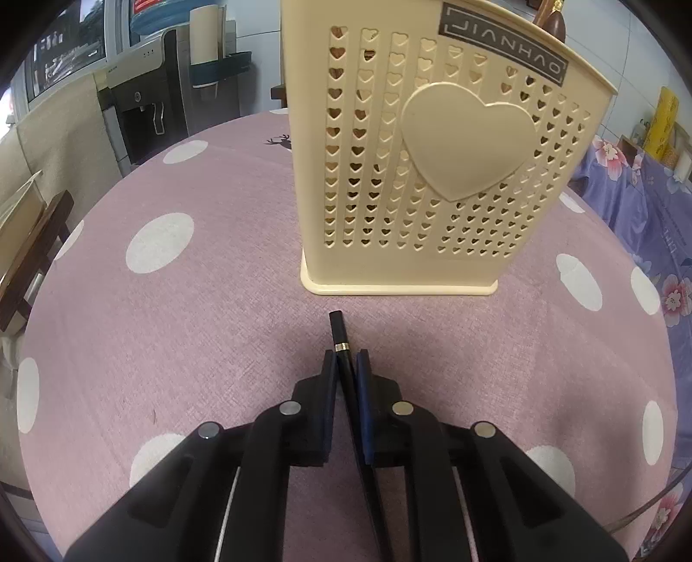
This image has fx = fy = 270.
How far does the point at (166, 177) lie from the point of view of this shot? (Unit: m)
about 0.239 metres
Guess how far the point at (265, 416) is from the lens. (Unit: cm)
about 7.1 centimetres
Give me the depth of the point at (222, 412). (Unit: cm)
about 11.0 centimetres
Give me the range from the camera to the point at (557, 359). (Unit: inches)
about 5.4 inches
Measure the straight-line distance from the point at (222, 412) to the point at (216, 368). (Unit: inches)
about 0.9 inches
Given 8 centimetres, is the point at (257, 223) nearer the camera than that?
no
